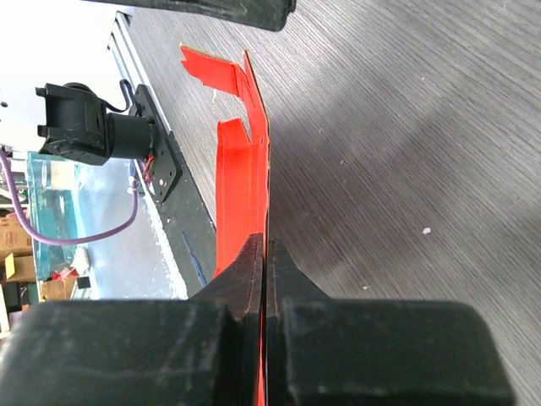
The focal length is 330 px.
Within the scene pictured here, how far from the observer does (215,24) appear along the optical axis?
0.378 m

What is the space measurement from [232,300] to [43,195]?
0.911 meters

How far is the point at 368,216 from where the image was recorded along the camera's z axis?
237mm

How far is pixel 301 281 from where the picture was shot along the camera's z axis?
92 mm

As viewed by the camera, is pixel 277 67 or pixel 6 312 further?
pixel 6 312

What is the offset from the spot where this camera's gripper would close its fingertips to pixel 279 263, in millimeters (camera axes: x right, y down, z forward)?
(5, 2, -42)

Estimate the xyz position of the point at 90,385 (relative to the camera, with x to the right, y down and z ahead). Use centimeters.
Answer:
(-1.6, 1.6, 2.9)

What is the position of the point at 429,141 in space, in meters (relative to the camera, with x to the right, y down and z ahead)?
(0.098, -0.038, 0.204)

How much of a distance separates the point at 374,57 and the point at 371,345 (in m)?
0.239

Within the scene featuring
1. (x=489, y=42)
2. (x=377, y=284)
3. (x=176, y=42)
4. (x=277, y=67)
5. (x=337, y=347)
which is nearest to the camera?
(x=337, y=347)

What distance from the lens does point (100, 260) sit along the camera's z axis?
0.711 m

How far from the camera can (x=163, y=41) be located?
478 millimetres

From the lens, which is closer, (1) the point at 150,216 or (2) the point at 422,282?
(2) the point at 422,282

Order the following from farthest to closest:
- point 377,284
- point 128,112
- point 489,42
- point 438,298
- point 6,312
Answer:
point 6,312
point 128,112
point 377,284
point 438,298
point 489,42

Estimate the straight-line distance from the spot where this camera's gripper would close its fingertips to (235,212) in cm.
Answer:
7.5

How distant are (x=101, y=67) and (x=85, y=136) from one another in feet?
1.268

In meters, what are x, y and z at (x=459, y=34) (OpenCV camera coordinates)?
(0.110, -0.098, 0.191)

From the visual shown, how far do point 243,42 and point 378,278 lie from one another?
26.5 centimetres

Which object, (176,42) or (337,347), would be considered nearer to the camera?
(337,347)

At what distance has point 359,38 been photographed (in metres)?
0.240

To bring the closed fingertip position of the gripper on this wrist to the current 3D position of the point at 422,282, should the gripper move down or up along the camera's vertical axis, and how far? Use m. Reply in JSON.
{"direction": "down", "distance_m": 0.032}

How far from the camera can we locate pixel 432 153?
204 millimetres

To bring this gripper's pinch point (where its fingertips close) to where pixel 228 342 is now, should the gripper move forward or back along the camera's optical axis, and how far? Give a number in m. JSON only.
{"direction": "back", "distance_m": 0.105}

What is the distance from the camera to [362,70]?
0.784 feet

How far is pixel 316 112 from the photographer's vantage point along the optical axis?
0.888 feet

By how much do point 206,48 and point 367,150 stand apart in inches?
10.24

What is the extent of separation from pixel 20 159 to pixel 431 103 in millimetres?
813
